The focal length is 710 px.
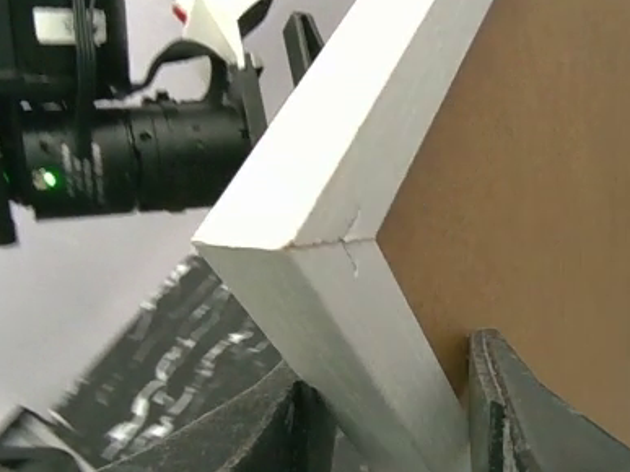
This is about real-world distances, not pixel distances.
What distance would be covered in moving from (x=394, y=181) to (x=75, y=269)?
686 mm

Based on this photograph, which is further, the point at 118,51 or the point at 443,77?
the point at 118,51

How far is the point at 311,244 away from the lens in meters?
0.095

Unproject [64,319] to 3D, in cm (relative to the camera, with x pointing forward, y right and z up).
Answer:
(74.8, -24.4, -8.4)

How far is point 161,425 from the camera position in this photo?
2.045ft

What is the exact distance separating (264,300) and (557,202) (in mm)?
102

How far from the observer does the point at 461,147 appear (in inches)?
5.09

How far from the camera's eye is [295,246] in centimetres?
9.2

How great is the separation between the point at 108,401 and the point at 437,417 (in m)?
0.616

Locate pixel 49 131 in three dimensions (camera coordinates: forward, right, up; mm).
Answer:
(356, -121, 48)

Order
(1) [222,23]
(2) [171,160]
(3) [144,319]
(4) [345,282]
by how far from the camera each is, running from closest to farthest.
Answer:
(4) [345,282] < (2) [171,160] < (1) [222,23] < (3) [144,319]

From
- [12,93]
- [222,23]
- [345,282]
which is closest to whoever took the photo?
[345,282]

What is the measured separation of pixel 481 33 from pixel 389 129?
42mm

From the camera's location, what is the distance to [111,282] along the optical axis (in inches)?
30.40

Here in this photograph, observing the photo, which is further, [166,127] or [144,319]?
[144,319]

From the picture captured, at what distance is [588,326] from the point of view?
0.205m

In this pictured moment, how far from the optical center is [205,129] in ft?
1.269

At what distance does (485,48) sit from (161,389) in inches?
22.52

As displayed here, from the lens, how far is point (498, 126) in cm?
14.3

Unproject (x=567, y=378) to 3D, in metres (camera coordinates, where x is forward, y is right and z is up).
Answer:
(0.188, 0.070, -0.040)

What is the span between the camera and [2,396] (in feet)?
2.374

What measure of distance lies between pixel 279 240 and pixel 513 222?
76 mm
